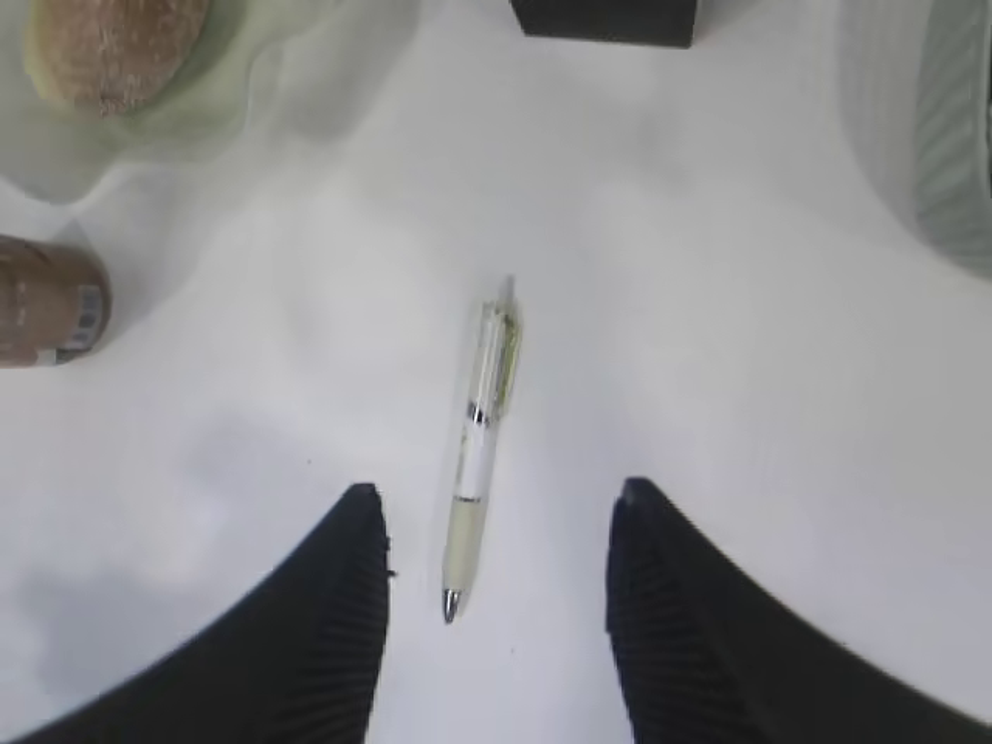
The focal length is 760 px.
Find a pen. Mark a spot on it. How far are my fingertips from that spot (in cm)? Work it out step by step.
Where the fingertips would meet: pixel (491, 502), depth ≈ 12.1 cm
Pen: pixel (493, 368), depth ≈ 31.9 cm
Forward = object depth − fingertip depth = 31.9 − 12.1 = 19.8 cm
Right of the fingertips ≈ -0.1 cm
Down from the fingertips ≈ -1.5 cm
Straight-line distance = √(forward² + right² + down²) = √(19.8² + (-0.1)² + (-1.5)²) = 19.9 cm
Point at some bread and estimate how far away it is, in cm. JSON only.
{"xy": [98, 55], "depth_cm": 31.0}
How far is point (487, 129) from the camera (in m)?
0.33
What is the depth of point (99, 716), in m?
0.06
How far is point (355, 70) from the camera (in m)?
0.34
